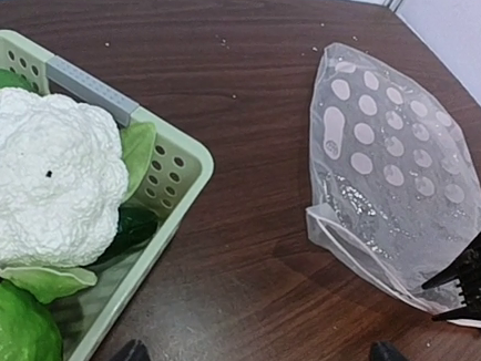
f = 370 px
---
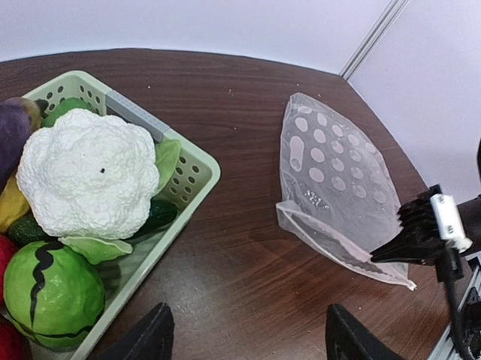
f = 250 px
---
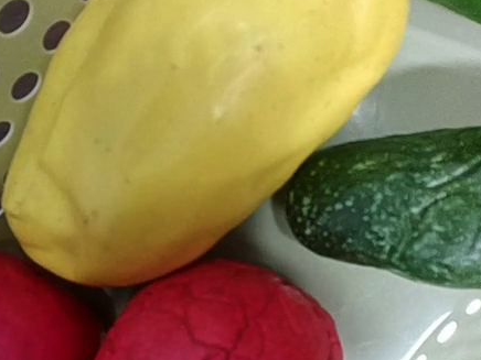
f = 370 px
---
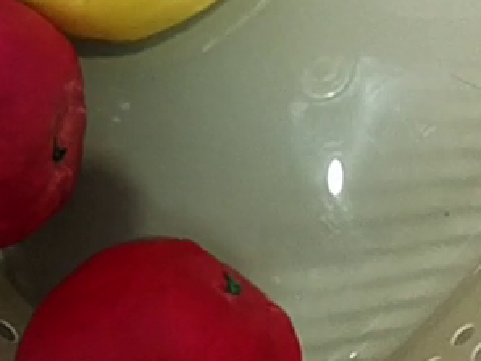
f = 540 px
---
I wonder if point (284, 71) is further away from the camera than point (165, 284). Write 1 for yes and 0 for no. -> 1
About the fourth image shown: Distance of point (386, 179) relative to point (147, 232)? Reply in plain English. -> It's about 83 millimetres.
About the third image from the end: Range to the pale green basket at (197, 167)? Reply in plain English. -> Close to 215 millimetres.
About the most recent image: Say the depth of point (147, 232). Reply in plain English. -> It's roughly 179 millimetres from the lens.
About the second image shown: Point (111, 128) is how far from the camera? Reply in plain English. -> I'd say 159 millimetres.
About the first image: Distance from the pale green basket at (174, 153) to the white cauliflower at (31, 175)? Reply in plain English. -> That's roughly 93 millimetres.
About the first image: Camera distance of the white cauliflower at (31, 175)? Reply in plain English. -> Maybe 154 millimetres.
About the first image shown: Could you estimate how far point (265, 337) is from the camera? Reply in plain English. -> Roughly 253 millimetres.
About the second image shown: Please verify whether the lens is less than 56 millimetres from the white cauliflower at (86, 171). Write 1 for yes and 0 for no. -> 0
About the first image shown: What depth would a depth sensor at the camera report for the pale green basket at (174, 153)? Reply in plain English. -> Roughly 227 millimetres.
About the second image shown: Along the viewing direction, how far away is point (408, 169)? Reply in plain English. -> Its depth is about 551 millimetres.
